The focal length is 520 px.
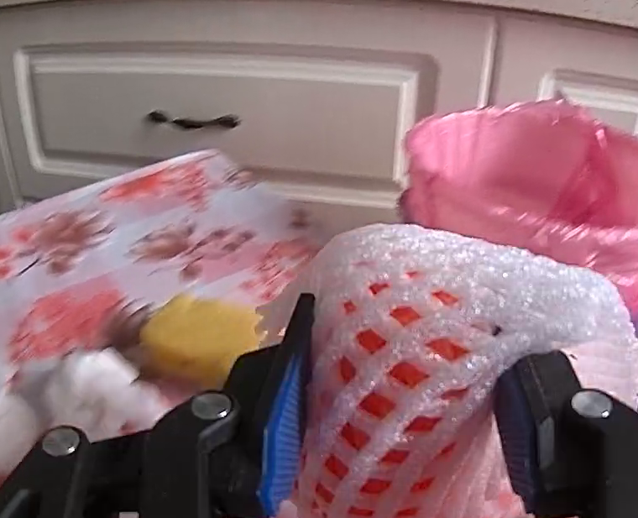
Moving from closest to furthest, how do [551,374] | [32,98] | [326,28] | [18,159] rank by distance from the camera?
1. [551,374]
2. [326,28]
3. [32,98]
4. [18,159]

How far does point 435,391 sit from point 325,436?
2.6 cm

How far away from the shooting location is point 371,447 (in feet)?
0.321

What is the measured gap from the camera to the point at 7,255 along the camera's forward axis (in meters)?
0.373

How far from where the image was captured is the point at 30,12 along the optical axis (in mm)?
591

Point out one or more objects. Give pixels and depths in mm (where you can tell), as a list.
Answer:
- foam fruit net (430, 359)
- floral table (67, 242): 394 mm

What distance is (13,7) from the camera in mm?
592

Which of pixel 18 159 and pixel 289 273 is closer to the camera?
pixel 289 273

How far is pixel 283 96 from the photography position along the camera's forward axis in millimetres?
603

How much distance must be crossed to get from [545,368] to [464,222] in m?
0.236

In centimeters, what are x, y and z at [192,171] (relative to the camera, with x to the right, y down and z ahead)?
(-12.6, -8.3, 49.8)

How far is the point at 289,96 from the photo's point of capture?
601 millimetres

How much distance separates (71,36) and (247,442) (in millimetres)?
700

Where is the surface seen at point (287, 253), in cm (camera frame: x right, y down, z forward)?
(-2.4, -0.4, 38.8)

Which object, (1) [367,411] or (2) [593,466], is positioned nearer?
(2) [593,466]

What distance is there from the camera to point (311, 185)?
0.669m

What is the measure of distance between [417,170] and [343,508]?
0.271m

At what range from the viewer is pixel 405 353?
95 millimetres
